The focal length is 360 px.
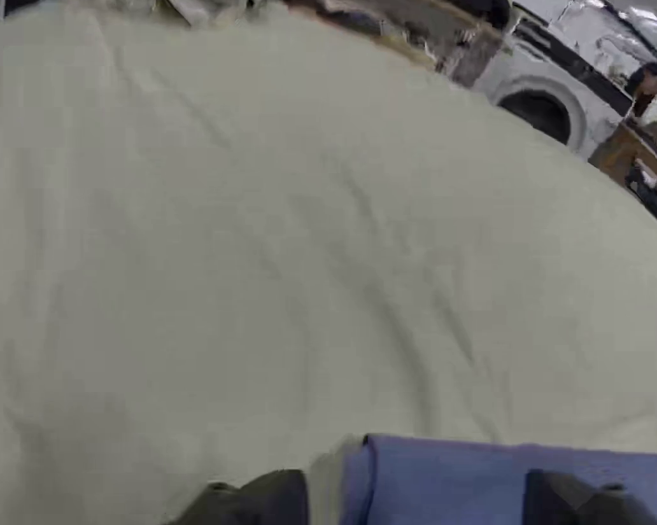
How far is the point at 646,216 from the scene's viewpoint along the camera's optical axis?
0.83 meters

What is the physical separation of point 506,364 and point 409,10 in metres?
1.35

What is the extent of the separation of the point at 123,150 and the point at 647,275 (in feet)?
2.50

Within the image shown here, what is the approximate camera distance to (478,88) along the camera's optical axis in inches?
45.40

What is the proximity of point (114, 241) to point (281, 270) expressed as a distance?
4.06 inches

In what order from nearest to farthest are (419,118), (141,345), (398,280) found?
(141,345) < (398,280) < (419,118)

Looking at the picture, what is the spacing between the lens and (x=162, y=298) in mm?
183

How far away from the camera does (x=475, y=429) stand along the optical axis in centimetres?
18.6

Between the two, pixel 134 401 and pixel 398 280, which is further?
pixel 398 280

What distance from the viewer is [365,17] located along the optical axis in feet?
5.20

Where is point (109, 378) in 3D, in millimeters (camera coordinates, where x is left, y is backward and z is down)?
(105, -147, 49)

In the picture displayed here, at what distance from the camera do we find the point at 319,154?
31.8 centimetres

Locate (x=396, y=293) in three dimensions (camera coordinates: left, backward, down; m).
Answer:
(-0.045, -0.238, 0.020)

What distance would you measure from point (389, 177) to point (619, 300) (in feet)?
1.12

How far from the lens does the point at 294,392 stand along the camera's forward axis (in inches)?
6.75

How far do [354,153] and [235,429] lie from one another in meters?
0.27

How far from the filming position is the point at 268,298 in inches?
8.03

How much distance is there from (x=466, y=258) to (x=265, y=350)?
0.19 m

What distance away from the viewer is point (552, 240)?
1.256ft

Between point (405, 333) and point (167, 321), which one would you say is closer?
point (167, 321)

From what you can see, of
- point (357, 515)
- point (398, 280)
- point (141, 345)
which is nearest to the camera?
point (357, 515)

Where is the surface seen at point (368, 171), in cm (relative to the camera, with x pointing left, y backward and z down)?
(-3.4, -32.8, -8.4)

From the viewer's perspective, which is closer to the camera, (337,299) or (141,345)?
(141,345)
